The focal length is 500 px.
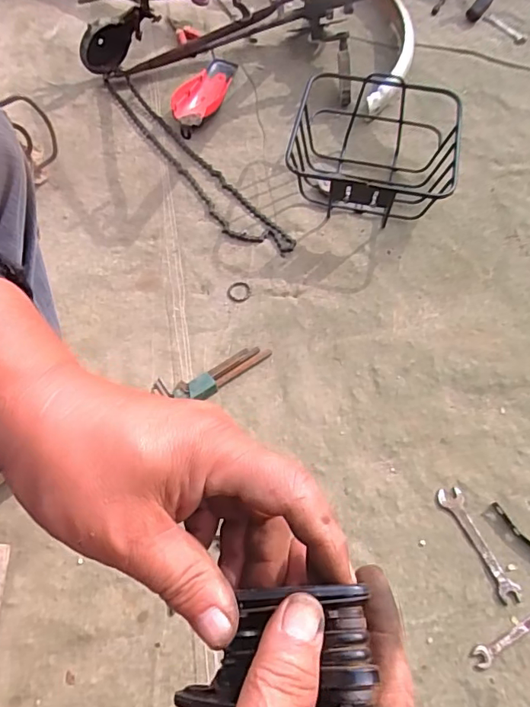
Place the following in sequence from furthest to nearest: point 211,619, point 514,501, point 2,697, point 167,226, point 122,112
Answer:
1. point 122,112
2. point 167,226
3. point 514,501
4. point 2,697
5. point 211,619

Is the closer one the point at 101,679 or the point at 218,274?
the point at 101,679

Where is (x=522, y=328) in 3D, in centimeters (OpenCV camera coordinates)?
(39.1, -3.8, 76.3)

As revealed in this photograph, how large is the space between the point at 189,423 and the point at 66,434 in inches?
1.84

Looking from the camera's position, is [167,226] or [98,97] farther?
[98,97]

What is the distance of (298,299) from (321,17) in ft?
1.81

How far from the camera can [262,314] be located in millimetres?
787

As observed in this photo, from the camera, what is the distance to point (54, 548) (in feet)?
2.11

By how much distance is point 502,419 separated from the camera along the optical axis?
0.71 metres

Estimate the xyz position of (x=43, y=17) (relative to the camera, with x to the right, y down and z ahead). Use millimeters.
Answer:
(-492, -746, 1115)

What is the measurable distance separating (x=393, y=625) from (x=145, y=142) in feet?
3.08

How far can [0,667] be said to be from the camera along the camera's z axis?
590 mm

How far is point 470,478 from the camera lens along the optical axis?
0.68 metres

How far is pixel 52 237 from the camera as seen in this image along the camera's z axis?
0.87 metres

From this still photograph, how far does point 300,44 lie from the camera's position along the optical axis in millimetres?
1047

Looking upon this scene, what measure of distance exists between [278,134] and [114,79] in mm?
349

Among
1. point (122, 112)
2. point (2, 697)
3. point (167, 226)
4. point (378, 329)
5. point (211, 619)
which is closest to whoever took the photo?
point (211, 619)

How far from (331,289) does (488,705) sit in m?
0.57

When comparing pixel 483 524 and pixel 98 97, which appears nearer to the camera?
pixel 483 524

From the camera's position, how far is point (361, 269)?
81.0 centimetres

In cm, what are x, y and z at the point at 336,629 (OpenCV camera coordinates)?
(2.7, 10.5, 19.1)

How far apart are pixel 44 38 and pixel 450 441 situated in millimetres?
1155

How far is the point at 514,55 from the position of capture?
0.97 m
